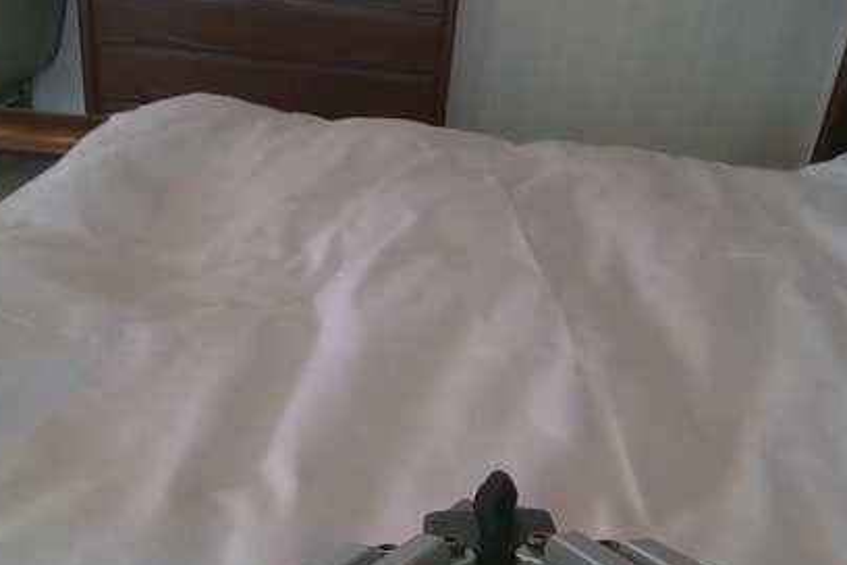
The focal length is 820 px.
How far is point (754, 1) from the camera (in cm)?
306.0
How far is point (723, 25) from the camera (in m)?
3.093
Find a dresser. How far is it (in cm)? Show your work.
Pixel: (270, 25)
Opposite edges: (77, 5), (454, 16)
Span in the image = √((454 - 77)² + (16 - 5)²) = 377 px
Actual span ≈ 114.5 cm
Distance = focal length × actual span / span in the image = 820 × 114.5 / 377 = 249.0 cm
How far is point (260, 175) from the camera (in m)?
0.911
